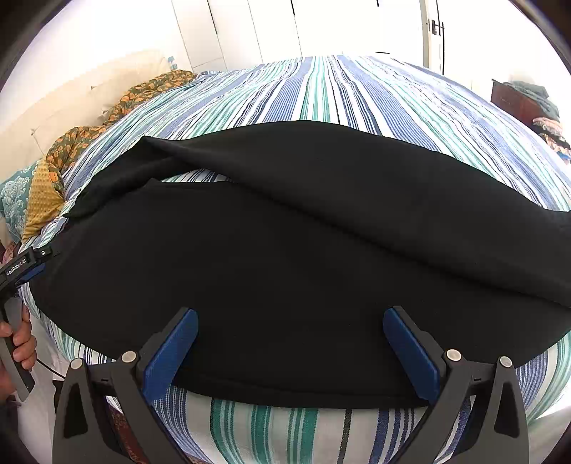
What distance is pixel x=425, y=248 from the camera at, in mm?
122mm

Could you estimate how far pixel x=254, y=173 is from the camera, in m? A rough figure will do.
0.19m

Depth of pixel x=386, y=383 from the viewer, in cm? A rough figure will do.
8cm

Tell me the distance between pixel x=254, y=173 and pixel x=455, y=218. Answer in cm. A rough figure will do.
17cm

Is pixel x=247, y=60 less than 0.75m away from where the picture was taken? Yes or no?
No

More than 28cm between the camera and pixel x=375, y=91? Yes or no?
Yes

